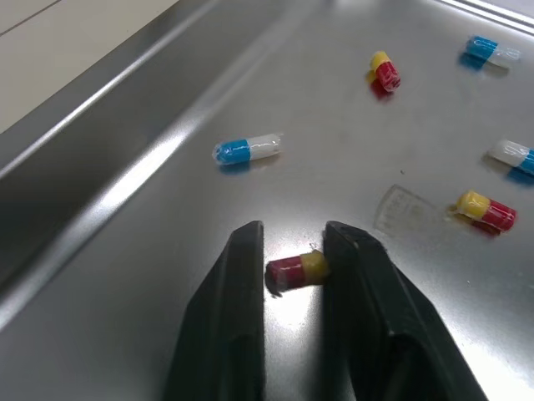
**Tell me how far into the scene the blue-white capsule at 239,150 sits, measured from the camera. In centimeters, please.**
11.2

**What is the true length of the blue-white capsule at 239,150, not its size in pixels, in centimeters?**
2.4

**What distance is there between the blue-white capsule at 239,150 and the red-and-yellow capsule at 482,209, in centimeters?**
8.1

